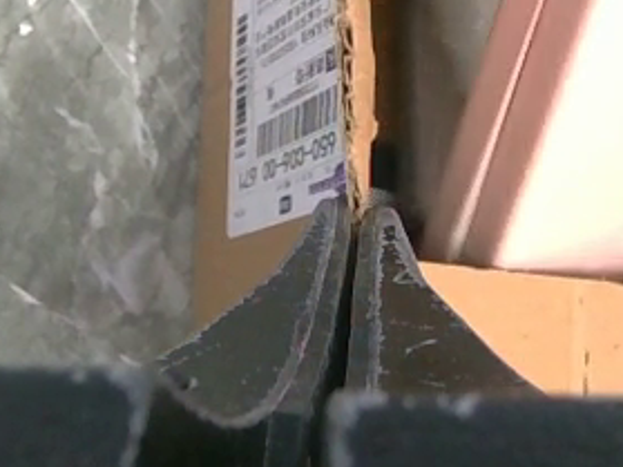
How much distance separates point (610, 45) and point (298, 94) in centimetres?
7.8

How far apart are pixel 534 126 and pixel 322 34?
0.187 feet

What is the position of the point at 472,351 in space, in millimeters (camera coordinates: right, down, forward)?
(16, 11, 86)

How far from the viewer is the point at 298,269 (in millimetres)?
112

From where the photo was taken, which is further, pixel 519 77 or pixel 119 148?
pixel 119 148

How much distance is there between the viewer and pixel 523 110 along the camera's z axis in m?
0.215

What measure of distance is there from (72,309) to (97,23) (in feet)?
0.314

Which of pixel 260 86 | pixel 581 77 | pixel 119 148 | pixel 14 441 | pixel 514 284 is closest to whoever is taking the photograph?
pixel 14 441

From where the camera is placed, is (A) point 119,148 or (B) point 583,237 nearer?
(B) point 583,237

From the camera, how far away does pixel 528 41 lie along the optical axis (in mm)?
213

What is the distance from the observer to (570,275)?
240 millimetres

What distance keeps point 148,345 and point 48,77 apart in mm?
93

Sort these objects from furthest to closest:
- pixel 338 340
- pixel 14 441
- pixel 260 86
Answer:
1. pixel 260 86
2. pixel 338 340
3. pixel 14 441

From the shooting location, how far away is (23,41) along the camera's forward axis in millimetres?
287

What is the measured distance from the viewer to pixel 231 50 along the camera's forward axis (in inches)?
10.81

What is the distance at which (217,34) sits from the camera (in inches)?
11.46

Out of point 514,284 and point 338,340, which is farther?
point 514,284

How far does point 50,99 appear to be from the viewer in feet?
0.949

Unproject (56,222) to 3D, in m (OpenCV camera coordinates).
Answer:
(-0.080, -0.004, 0.287)

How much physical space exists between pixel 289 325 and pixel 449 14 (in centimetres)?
22.0

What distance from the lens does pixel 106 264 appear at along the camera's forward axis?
0.963 ft

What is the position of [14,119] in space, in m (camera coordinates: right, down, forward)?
(-0.093, -0.037, 0.283)

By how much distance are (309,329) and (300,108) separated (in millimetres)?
133
